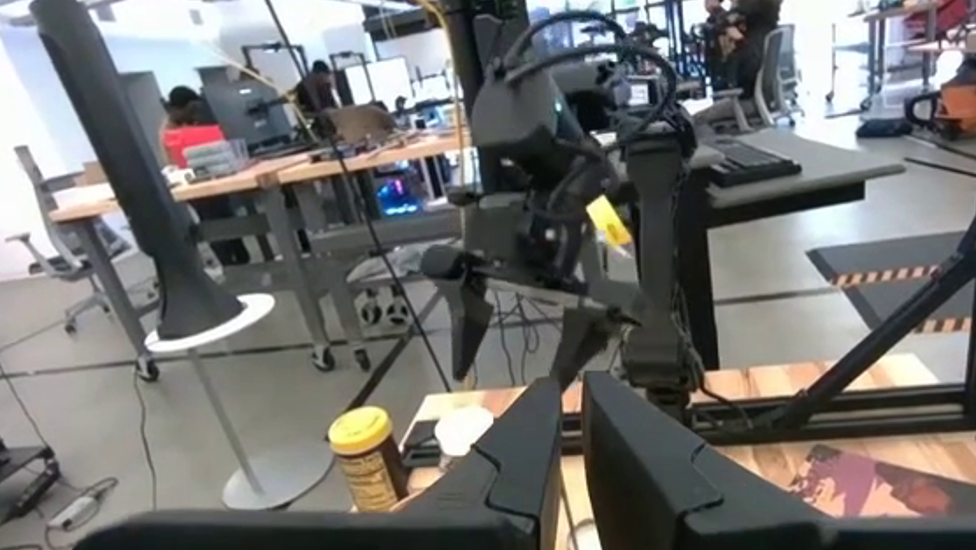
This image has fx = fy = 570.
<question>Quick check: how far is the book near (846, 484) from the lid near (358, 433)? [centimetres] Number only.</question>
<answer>52.6</answer>
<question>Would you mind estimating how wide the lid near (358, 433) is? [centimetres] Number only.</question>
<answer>4.9</answer>
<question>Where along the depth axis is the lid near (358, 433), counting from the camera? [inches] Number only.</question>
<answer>17.9</answer>
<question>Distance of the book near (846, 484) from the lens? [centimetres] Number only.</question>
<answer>62.3</answer>
